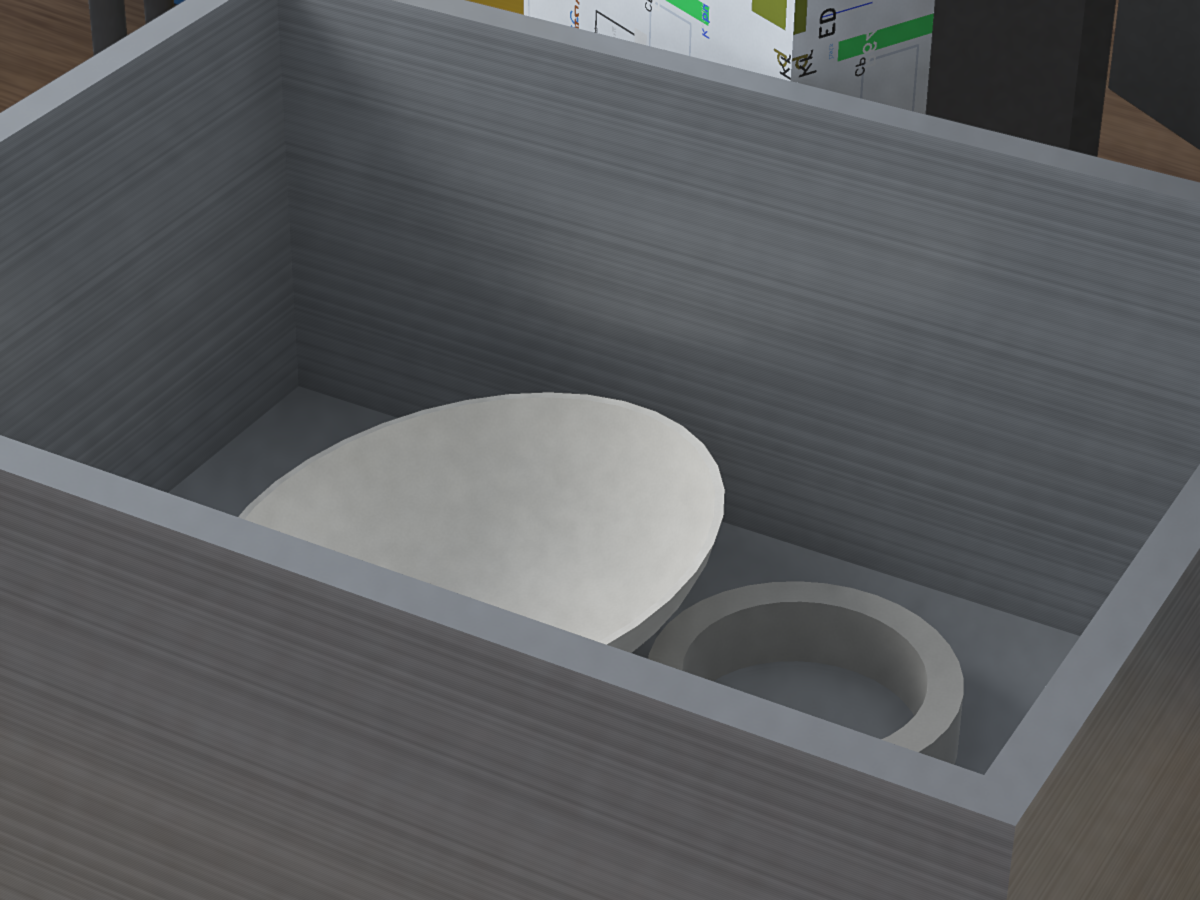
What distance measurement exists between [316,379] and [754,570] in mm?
193

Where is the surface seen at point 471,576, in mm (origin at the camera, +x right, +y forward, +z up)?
(-43, 951, -42)

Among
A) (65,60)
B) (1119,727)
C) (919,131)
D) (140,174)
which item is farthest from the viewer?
(65,60)

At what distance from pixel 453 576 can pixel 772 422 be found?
119 mm

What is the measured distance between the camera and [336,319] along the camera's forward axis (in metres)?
1.041

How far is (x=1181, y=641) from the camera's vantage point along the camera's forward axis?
0.708 meters

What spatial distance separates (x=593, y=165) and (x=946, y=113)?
1394 millimetres

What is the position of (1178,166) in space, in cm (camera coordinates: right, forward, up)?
(55.3, 273.6, 27.1)

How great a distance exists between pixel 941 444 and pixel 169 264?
26.7 centimetres

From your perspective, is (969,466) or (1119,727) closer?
(1119,727)

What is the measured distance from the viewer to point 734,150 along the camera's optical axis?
3.011 feet

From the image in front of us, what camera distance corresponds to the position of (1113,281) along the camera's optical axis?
0.872 metres

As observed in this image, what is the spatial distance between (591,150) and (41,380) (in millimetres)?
195

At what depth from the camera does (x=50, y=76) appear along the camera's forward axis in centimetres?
287.1

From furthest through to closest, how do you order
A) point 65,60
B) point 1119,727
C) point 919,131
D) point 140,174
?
point 65,60 > point 140,174 > point 919,131 > point 1119,727

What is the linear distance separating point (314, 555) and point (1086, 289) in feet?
0.976

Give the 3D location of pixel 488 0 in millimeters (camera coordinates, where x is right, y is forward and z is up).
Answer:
(-110, 2812, 442)

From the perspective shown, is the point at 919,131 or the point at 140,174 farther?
the point at 140,174

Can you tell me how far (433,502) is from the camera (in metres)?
0.975

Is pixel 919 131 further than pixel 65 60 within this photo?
No

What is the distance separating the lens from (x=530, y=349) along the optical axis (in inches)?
39.45

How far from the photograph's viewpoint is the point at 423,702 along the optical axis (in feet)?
2.242

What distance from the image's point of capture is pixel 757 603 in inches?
36.08
